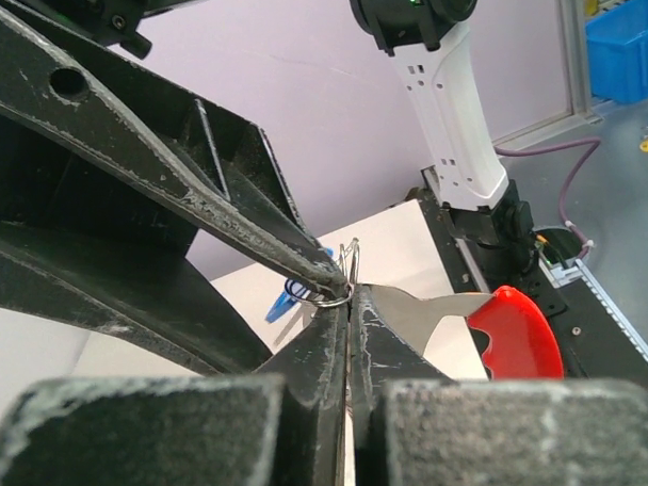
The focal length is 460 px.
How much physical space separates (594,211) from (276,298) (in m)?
0.50

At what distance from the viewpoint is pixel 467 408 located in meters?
0.03

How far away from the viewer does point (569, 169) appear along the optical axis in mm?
686

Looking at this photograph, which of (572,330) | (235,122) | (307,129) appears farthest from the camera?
(307,129)

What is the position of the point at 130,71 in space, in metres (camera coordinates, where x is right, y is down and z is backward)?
(-0.056, -0.050, -0.136)

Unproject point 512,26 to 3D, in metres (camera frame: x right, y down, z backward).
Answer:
(0.298, -0.343, -0.699)

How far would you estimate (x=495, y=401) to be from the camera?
3.2 cm

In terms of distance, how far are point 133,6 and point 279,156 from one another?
0.63 metres

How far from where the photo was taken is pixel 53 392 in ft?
0.12

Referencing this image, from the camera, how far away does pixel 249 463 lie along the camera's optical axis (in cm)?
3.1

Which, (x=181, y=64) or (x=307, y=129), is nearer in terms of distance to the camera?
(x=181, y=64)

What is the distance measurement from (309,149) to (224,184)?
71.2 cm

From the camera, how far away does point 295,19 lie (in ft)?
2.27

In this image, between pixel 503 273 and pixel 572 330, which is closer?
pixel 572 330

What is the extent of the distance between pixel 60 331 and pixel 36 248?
90.3 centimetres

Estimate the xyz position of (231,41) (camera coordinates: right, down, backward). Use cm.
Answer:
(-14.0, -31.0, -70.8)

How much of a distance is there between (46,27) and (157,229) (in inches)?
2.67

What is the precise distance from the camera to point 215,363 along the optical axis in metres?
0.12

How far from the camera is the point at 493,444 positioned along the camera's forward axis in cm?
3.0

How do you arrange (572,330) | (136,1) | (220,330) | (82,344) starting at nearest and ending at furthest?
(220,330), (136,1), (572,330), (82,344)

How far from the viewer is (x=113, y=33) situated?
197mm

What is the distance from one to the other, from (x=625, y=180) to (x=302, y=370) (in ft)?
2.29

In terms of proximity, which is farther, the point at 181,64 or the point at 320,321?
the point at 181,64
